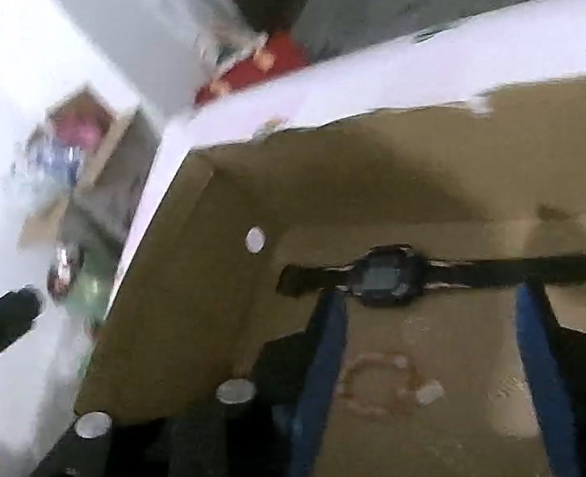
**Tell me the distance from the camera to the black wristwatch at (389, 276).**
approximately 32.2 cm

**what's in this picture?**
It's a wrist camera view of blue and black gripper fingers over a brown cardboard box with a black watch and a beaded-looking loop inside, and blurry clutter behind it.

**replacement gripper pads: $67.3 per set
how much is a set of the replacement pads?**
A set of replacement gripper pads costs $67.3.

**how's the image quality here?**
Blurry and low detail

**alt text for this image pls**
A gripper reaches into an open cardboard box holding a dark watch and a pinkish ring-shaped item.

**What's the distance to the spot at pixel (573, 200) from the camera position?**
approximately 25.5 cm

